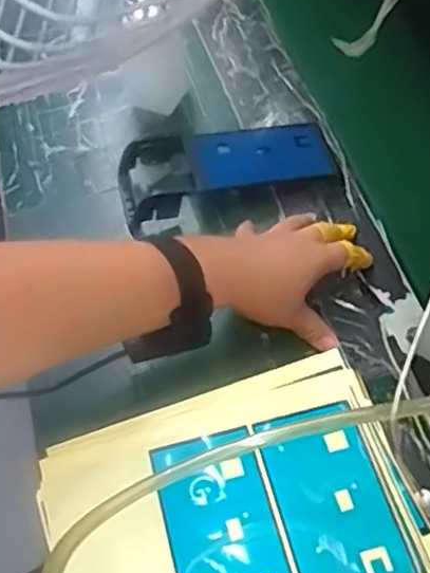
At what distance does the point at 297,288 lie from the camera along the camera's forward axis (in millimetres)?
540

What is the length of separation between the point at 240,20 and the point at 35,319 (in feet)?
1.850

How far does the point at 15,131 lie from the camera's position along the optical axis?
76.5cm

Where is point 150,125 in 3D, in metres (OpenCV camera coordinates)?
(-0.071, -0.177, 0.742)

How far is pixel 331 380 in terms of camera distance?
1.651 feet

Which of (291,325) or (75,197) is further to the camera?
(75,197)

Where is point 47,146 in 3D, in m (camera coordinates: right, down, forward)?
(-0.184, -0.154, 0.737)

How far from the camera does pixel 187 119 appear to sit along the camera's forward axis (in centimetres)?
72.8

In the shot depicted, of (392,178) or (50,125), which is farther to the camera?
(50,125)

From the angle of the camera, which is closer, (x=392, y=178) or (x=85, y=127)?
(x=392, y=178)

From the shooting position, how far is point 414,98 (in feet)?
2.014

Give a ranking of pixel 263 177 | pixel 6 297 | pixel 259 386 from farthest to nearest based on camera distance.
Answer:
pixel 263 177
pixel 259 386
pixel 6 297

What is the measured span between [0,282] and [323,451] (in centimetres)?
24.5

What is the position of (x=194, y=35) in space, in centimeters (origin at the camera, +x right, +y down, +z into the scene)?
(-2.4, -29.8, 80.9)

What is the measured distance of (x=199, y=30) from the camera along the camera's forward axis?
0.826m

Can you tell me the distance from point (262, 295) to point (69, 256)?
0.166 m

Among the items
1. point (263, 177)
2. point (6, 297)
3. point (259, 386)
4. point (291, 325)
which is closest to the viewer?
point (6, 297)

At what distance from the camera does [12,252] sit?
41.6cm

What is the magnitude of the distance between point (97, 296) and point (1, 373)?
78mm

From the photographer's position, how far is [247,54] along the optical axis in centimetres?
80.2

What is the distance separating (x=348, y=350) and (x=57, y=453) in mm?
256

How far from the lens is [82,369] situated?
54.4 cm

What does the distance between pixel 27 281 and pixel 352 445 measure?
0.805 feet
